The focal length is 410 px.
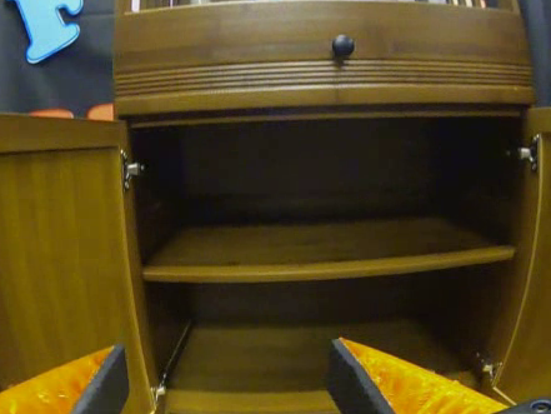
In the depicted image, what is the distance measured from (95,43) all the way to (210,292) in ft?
2.307

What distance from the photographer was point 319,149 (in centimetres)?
78.6

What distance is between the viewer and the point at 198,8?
1.333ft

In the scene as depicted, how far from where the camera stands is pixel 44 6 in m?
0.763

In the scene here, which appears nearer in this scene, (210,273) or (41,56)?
(210,273)

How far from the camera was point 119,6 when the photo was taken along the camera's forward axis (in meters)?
0.412

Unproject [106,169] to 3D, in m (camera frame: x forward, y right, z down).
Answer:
(0.397, -0.179, -0.044)

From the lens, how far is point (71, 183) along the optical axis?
13.22 inches

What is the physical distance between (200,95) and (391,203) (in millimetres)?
520

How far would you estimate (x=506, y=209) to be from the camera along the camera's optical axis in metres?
0.515

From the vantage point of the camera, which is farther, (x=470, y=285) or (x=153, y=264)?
(x=470, y=285)

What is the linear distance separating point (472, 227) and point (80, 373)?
64.0 cm

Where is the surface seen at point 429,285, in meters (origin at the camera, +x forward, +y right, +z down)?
(0.838, 0.346, 0.203)

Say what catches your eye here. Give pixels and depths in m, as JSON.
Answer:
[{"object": "shoe cabinet", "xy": [320, 81], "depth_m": 0.421}]

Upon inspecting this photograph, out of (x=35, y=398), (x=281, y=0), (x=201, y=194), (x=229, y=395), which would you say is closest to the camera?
(x=35, y=398)

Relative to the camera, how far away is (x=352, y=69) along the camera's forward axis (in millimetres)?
418

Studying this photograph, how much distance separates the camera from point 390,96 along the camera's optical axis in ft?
1.385

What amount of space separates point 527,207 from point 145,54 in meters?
0.530
